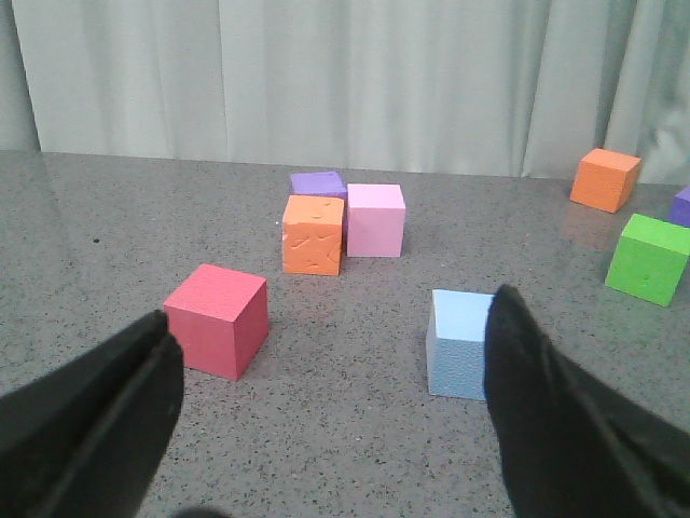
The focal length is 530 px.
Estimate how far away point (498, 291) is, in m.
0.110
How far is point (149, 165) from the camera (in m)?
0.786
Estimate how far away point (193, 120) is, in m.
0.782
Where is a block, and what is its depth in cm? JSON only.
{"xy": [217, 310], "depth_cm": 40.1}
